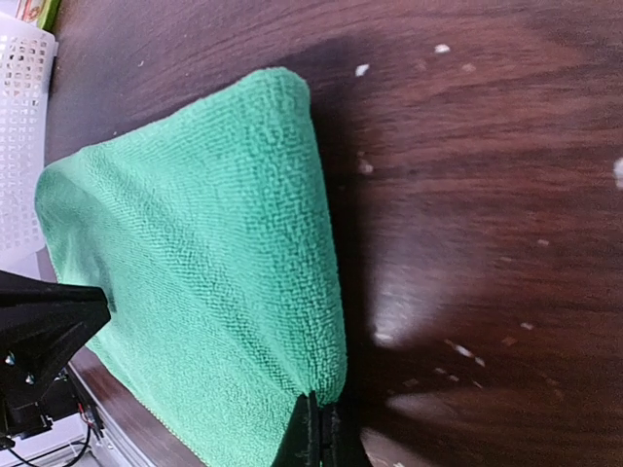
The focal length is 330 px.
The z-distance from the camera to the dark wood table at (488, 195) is 2.5 in.
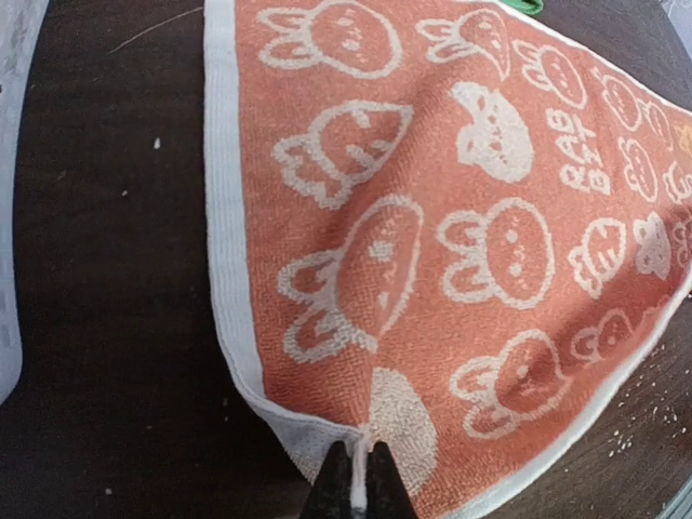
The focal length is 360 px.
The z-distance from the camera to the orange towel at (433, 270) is 5.5 in.
